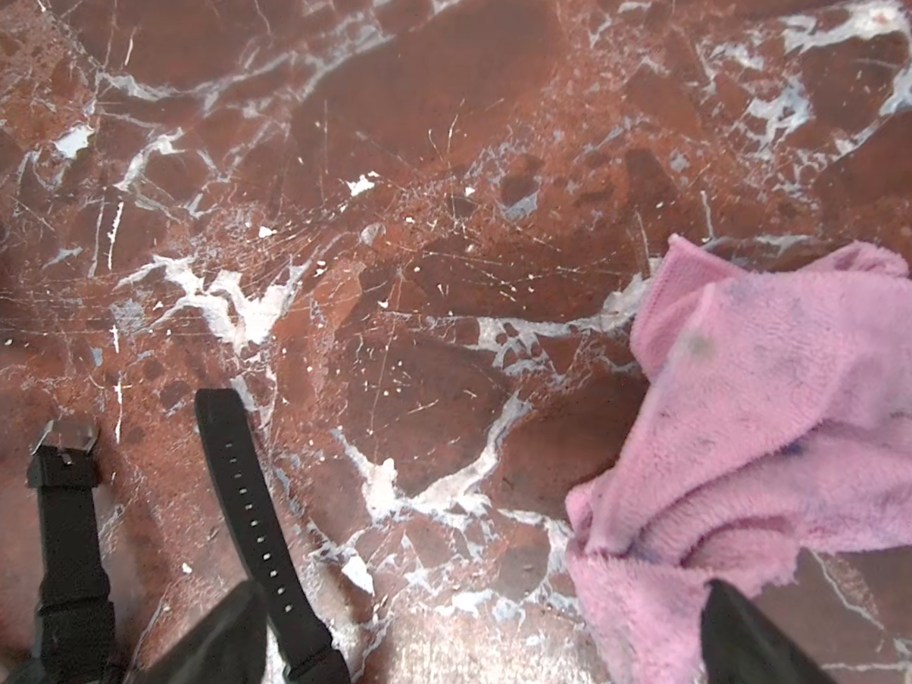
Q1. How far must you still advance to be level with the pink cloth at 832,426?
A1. 8.5 cm more.

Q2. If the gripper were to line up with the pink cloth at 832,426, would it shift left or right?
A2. Right, judging by the image.

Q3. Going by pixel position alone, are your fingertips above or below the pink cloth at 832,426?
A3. The fingertips appear below the pink cloth at 832,426 in the picture.

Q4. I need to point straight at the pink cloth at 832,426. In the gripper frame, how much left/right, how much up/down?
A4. The gripper should go 12.5 cm to the right and 2.8 cm down.

